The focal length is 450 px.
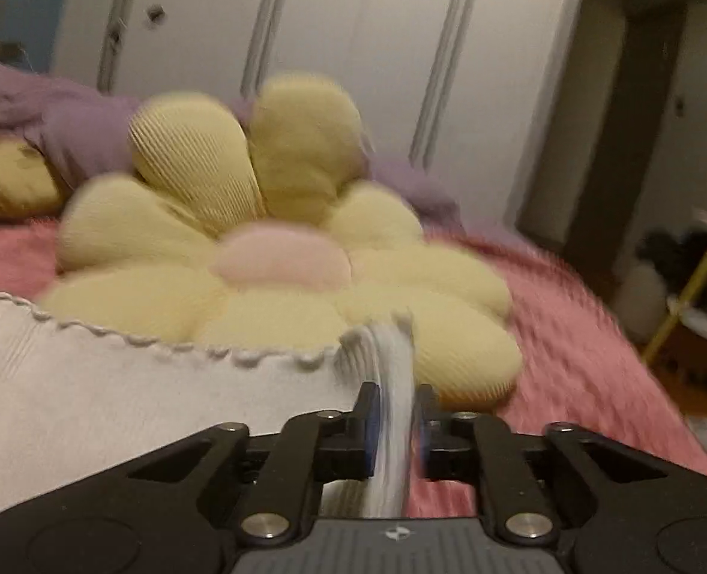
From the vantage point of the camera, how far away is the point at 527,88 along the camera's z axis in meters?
1.73

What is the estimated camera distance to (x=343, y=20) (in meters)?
1.70

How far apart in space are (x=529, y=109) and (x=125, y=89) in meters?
1.92

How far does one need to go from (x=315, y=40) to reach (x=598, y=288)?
218.9 cm

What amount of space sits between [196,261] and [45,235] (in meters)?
0.30

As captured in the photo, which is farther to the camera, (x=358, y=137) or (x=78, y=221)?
(x=358, y=137)

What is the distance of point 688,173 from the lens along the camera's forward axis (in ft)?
6.57

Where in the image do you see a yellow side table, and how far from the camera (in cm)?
(698, 278), 139.4 cm

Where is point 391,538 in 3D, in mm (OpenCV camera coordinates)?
(5, 35, 55)

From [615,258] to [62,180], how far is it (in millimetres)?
3081

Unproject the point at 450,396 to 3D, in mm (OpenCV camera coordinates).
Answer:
(76, 88, 343)

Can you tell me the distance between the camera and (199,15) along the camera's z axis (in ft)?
5.63

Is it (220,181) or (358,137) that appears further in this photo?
(358,137)

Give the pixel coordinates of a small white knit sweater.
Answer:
(62, 388)

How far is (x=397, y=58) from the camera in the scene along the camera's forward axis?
5.724 ft

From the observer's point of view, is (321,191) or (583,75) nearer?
(321,191)

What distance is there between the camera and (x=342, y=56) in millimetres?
1761

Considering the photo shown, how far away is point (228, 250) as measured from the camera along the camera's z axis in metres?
0.48

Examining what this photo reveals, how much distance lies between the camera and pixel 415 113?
5.998 feet
